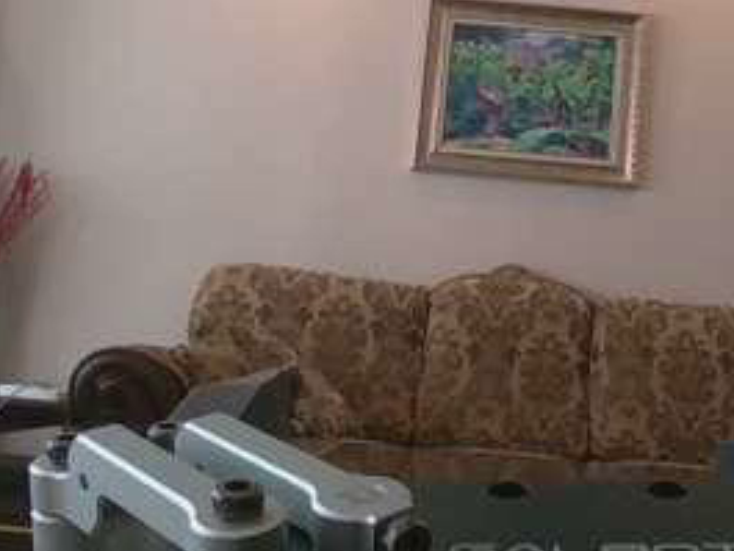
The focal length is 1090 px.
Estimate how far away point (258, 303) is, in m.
3.42
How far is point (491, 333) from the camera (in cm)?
342.3
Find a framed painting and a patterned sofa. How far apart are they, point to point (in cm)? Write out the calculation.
Framed painting: pixel (527, 89), depth: about 388.8 cm
Patterned sofa: pixel (508, 364), depth: about 338.7 cm
Difference in the image plane: about 88.0 cm
Depth difference = 388.8 - 338.7 = 50.1 cm
Straight-line distance = sqrt(difference in the image plane^2 + depth difference^2) = sqrt(88.0^2 + 50.1^2) = 101.3 cm
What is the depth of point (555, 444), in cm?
309.7
